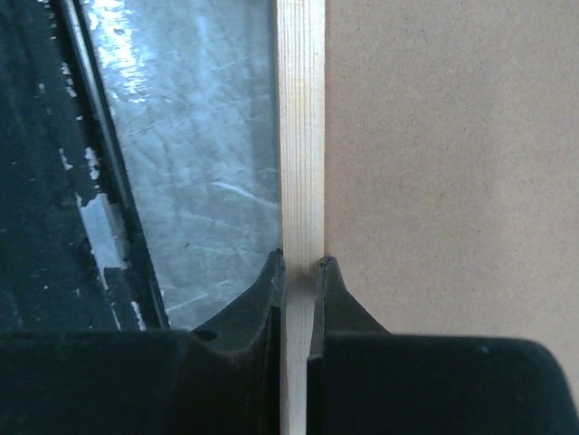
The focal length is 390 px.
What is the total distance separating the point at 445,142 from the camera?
0.143m

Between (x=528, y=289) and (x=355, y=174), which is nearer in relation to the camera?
(x=355, y=174)

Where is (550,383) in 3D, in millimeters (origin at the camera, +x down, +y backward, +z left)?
(14, -30, -22)

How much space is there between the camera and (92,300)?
0.527 feet

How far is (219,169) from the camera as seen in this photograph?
0.150m

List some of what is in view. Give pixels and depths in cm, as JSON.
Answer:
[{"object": "board", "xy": [510, 181], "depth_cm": 14.9}, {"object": "pale wood strip", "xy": [300, 136], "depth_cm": 13.6}]

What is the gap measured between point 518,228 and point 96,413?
16.6 cm

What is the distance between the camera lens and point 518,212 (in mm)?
153

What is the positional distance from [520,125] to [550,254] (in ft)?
0.195

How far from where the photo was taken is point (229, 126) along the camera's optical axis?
14.5 cm

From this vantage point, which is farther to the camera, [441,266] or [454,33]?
[441,266]

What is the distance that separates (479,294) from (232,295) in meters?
0.106

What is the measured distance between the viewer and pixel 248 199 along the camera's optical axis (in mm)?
154

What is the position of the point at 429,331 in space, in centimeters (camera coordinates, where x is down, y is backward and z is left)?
(5.0, -16.7, -6.1)

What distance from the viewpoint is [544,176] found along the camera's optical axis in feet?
0.490

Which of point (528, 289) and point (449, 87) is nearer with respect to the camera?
point (449, 87)

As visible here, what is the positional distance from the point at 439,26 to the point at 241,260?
11.4 cm

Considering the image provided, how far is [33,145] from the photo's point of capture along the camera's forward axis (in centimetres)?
14.2
